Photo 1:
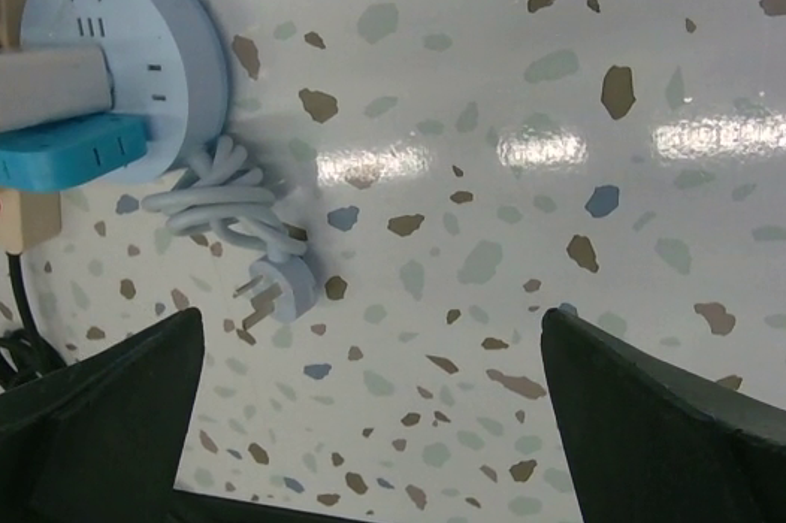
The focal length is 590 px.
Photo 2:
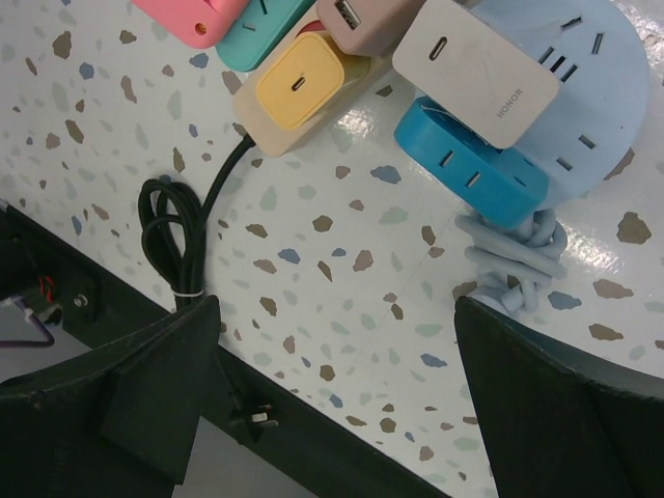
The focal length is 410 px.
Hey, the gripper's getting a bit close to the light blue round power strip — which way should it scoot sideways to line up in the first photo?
left
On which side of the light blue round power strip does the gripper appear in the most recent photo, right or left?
left
